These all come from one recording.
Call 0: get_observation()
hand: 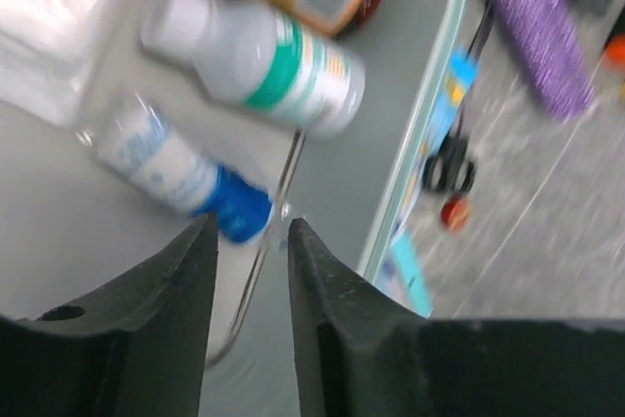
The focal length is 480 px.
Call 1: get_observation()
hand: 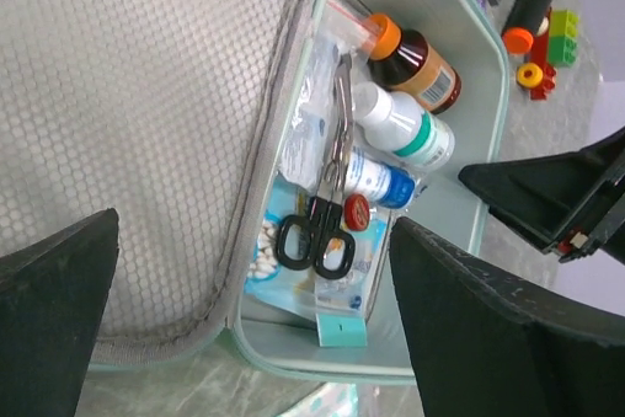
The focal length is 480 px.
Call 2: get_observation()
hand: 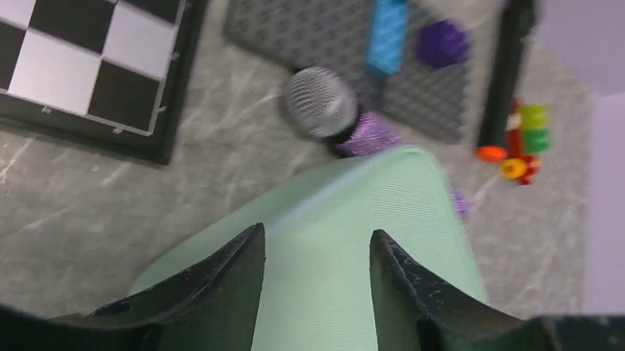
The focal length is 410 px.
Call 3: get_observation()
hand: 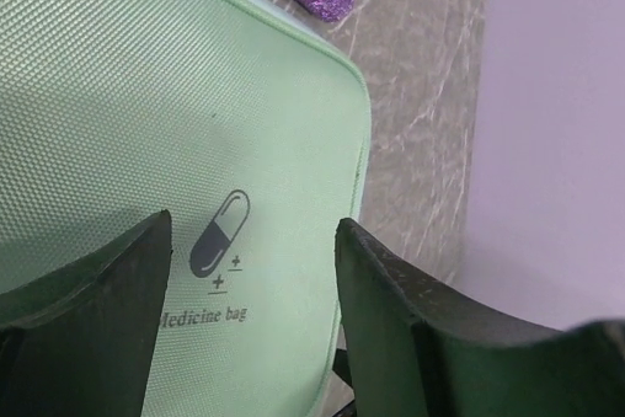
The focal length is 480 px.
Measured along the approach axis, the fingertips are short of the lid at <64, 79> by 0.032 meters.
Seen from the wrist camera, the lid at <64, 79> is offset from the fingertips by 0.058 meters left.
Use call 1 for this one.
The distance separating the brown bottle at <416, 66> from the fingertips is 0.232 meters.
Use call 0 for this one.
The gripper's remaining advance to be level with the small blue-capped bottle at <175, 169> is 0.047 meters.
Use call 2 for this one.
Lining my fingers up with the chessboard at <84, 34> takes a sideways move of 0.136 meters left.
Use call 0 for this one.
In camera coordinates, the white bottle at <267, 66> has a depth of 0.200 meters.
